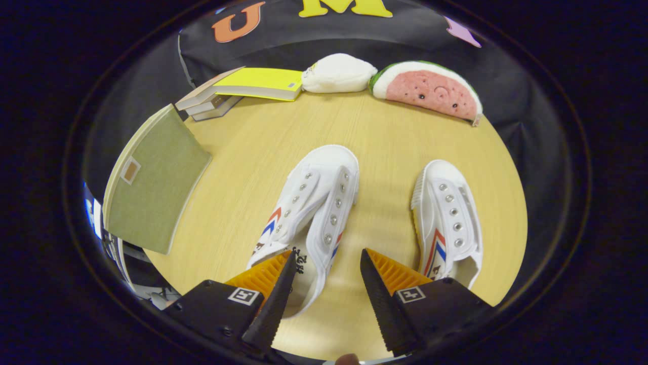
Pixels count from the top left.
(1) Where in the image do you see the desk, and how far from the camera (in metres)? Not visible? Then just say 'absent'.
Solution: (x=385, y=152), 0.248 m
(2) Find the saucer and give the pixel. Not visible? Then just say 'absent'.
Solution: absent
